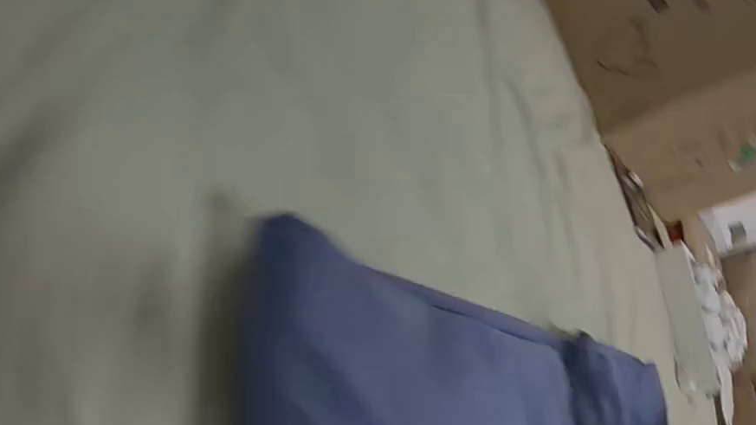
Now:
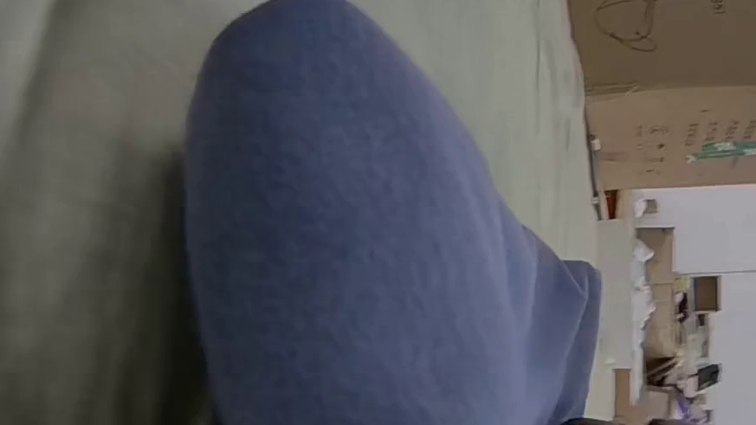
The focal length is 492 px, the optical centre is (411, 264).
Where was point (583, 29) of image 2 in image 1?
[588, 73]
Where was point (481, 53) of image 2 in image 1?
[404, 113]
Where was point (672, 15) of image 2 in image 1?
[663, 30]
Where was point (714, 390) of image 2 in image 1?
out of view
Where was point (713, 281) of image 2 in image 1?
out of view
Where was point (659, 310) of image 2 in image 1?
out of view
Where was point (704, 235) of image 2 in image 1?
out of view
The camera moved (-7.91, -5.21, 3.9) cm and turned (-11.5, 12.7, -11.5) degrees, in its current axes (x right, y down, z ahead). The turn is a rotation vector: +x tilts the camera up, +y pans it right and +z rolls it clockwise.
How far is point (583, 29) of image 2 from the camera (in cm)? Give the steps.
Match in image 1: (588, 73)
Lens distortion: too large to triangulate
Estimated depth ≈ 79.3 cm
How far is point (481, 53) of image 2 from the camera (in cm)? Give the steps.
Match in image 1: (404, 113)
Lens distortion: too large to triangulate
Estimated depth ≈ 23.4 cm
